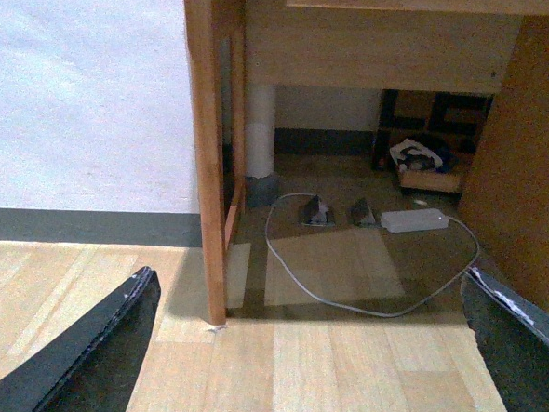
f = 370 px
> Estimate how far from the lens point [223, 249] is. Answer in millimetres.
706
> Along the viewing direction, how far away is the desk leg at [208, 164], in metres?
0.604
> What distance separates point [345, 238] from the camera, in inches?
40.7
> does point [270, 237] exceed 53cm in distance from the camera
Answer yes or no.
Yes
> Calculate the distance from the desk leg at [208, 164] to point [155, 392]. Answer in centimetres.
41.6
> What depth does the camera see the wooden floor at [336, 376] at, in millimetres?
690
